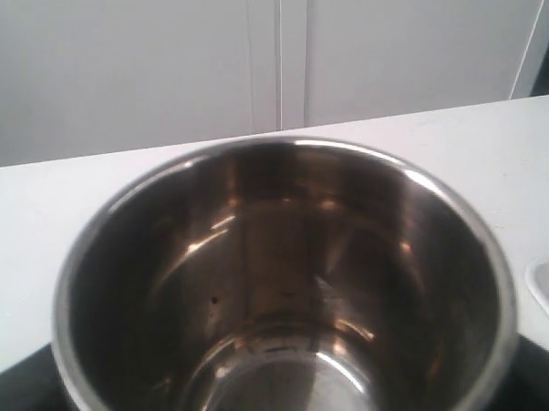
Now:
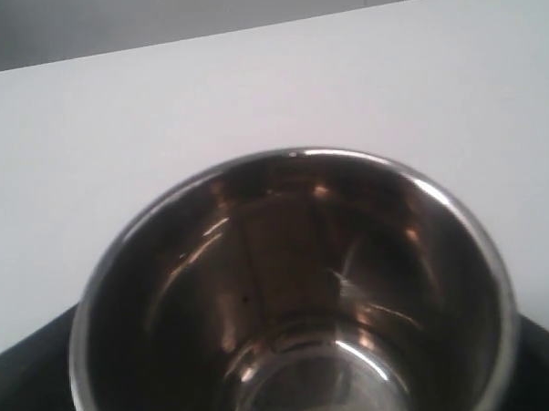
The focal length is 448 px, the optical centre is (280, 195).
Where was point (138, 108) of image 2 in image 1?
[101, 201]
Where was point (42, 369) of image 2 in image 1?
on the gripper
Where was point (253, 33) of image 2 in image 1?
[173, 149]
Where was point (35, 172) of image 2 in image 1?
[41, 243]
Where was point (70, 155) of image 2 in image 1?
[62, 232]
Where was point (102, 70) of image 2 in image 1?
[70, 171]
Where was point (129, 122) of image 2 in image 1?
[96, 211]
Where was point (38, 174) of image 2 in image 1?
[44, 244]
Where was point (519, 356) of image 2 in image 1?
on the gripper
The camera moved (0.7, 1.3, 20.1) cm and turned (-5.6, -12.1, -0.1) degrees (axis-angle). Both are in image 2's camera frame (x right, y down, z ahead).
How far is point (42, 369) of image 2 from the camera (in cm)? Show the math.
In image 1: it moves with the camera, so can't triangulate
Depth: about 7.9 cm
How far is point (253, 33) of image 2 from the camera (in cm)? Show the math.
In image 1: (173, 149)
Lens distortion: small
Corrected for the turn = (173, 149) rotated by (5.6, 12.1, 0.1) degrees = (269, 106)
Shift in y = 106 - 33 = 73 px
Pixels from centre = 106 - 195 = -89 px
Depth = (focal length * move down - pixels from centre * move ahead) / shift = (448 * 1.3 - (-89) * 20.1) / 73 = (582.4 - (-1788.9)) / 73 = 2371.3 / 73 = 32.5 cm
